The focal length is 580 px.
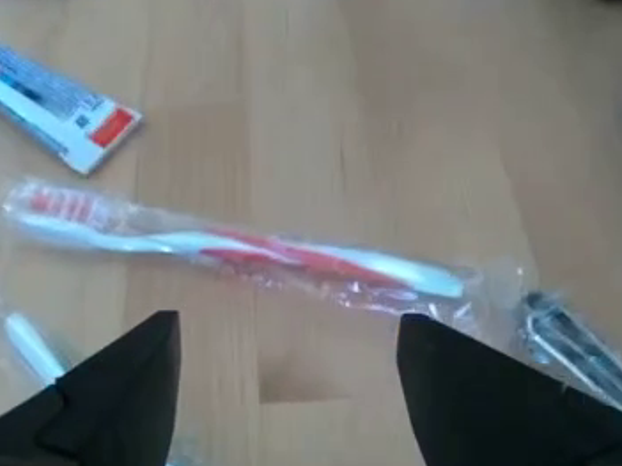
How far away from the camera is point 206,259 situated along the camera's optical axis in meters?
0.197

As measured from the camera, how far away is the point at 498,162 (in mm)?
222

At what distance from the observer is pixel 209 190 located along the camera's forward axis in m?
0.219

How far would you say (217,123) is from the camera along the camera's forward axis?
0.778 ft

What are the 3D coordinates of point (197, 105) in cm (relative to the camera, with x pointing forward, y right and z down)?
(24.3, -4.9, -5.5)

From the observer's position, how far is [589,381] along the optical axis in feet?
0.544

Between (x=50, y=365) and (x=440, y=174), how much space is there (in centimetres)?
15.2

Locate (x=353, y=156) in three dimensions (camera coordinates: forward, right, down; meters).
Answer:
(0.225, 0.015, -0.029)

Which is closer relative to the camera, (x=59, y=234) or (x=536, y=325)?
(x=536, y=325)

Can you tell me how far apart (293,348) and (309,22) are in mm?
157

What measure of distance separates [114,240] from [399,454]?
117 millimetres

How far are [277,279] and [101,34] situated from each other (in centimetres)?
16.1

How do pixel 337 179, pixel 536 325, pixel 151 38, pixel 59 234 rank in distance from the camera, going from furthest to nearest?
pixel 151 38
pixel 337 179
pixel 59 234
pixel 536 325

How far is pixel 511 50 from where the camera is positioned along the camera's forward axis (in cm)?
25.3

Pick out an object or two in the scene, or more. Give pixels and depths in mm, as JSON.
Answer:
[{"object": "red toothbrush", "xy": [236, 247], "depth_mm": 194}, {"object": "white tube", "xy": [41, 94], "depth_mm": 233}]

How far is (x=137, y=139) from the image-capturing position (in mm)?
234

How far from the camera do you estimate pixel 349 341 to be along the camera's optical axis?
0.186m

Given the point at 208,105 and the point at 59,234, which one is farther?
the point at 208,105
